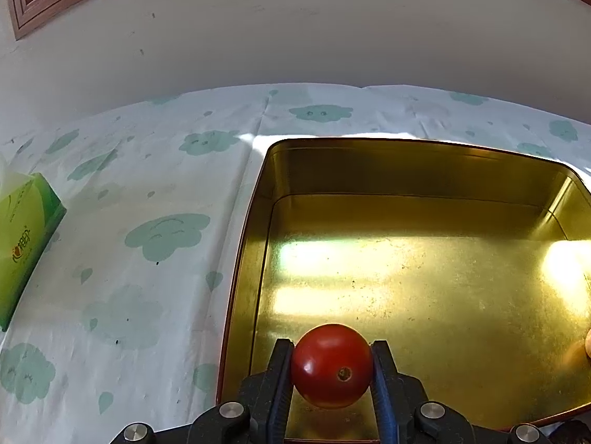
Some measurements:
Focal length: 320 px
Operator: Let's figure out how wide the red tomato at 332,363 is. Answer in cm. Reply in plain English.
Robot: A gripper closing on the red tomato at 332,363 needs an opening of about 2.7 cm.
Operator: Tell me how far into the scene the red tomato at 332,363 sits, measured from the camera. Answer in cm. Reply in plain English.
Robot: The distance between the lens and the red tomato at 332,363 is 9.8 cm.
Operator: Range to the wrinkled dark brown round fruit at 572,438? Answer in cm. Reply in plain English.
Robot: Relative to the camera, the wrinkled dark brown round fruit at 572,438 sits at a depth of 10.7 cm.
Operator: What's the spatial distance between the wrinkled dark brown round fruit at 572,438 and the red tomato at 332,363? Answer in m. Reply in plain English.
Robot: The estimated distance from the red tomato at 332,363 to the wrinkled dark brown round fruit at 572,438 is 0.132 m.
